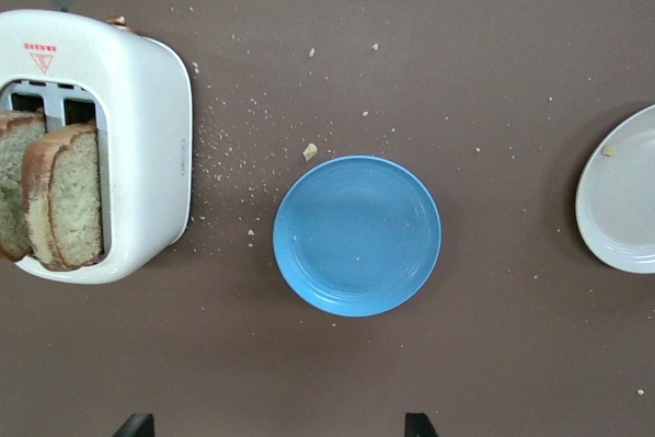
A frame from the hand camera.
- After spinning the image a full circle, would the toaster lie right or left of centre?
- Left.
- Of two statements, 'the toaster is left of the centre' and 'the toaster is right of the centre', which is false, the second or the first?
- The second.
